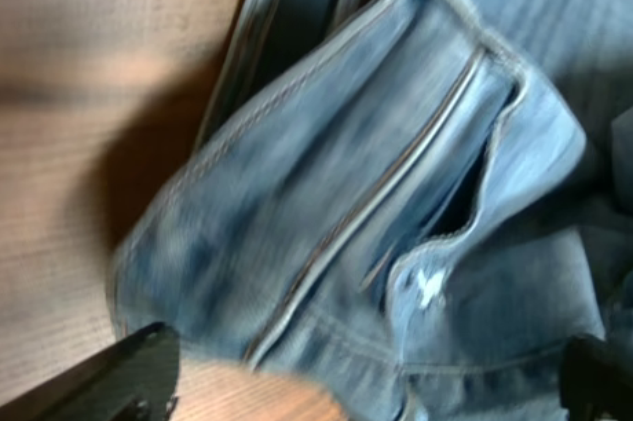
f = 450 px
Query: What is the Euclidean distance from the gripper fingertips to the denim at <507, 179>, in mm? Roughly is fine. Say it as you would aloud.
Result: Ninety-two millimetres
